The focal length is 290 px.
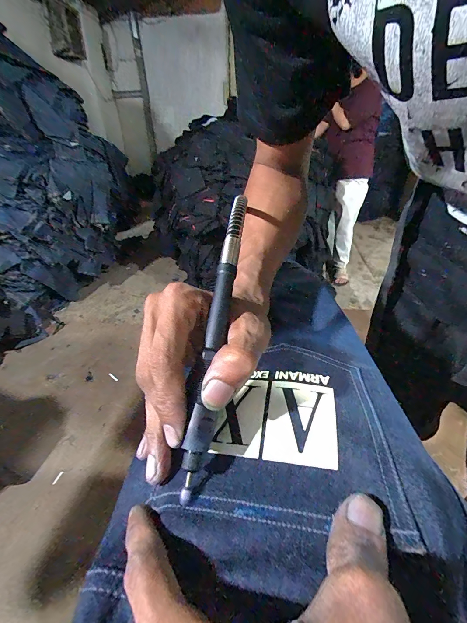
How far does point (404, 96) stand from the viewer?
0.645ft

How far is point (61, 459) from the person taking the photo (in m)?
1.15

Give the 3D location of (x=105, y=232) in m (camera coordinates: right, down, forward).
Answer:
(-1.003, -0.622, 2.311)

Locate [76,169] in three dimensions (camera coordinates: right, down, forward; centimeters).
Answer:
(-109.0, -98.4, 204.2)

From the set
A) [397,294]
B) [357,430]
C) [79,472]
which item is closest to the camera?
[357,430]

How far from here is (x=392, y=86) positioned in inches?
7.67

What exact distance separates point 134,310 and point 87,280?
565 mm

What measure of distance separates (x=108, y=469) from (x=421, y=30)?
1366 mm

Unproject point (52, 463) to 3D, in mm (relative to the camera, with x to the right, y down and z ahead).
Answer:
(-697, 588, 1136)

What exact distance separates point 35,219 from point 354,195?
2113 mm

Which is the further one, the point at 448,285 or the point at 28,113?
the point at 28,113

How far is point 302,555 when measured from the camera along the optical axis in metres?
0.14

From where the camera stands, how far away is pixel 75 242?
6.451 feet

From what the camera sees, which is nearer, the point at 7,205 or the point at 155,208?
the point at 7,205

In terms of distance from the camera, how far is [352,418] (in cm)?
19.0

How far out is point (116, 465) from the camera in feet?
3.75

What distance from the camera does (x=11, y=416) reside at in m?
1.30

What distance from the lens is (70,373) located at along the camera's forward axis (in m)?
1.58

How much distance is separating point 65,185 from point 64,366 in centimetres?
113.5

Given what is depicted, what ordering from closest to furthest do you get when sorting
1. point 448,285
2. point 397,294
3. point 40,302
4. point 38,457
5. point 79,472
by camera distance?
1. point 448,285
2. point 397,294
3. point 79,472
4. point 38,457
5. point 40,302

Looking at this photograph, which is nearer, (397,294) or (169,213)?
(397,294)

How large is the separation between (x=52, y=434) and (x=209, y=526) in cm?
144.3

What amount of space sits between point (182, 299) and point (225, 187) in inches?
71.64
